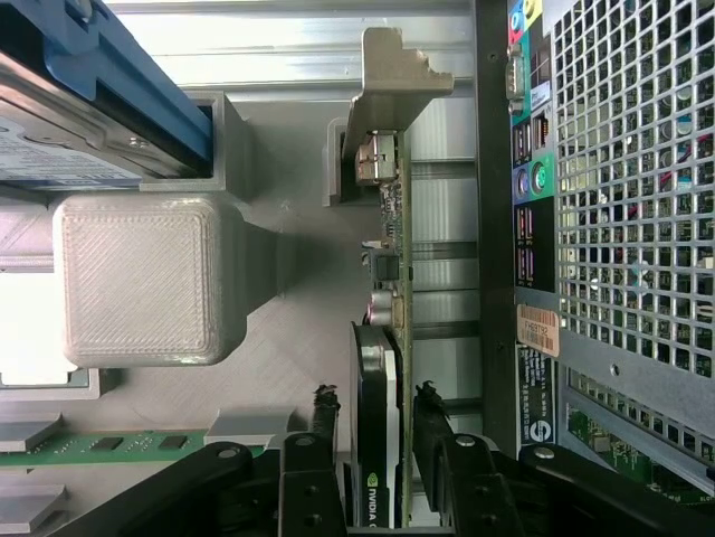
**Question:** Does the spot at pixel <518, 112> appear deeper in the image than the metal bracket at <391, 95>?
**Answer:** yes

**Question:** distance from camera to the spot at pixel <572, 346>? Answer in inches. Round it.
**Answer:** Roughly 6 in from the viewpoint.

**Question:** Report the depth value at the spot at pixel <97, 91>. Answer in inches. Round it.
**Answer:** Around 4 in.

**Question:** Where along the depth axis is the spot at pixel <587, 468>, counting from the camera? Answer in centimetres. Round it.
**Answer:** I'd estimate 10 cm.

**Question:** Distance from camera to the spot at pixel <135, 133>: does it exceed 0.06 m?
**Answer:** yes

